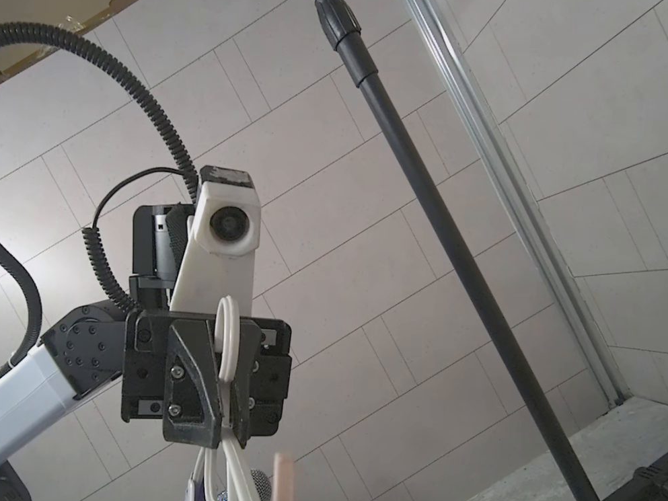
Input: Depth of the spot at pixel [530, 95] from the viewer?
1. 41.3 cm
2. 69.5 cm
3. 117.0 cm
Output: 2
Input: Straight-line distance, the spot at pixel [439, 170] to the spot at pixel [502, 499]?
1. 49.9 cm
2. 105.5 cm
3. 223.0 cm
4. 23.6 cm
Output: 1
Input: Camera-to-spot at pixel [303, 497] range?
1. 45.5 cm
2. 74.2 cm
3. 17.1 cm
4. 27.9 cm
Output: 2
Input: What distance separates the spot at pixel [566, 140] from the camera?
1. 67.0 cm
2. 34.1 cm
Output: 1
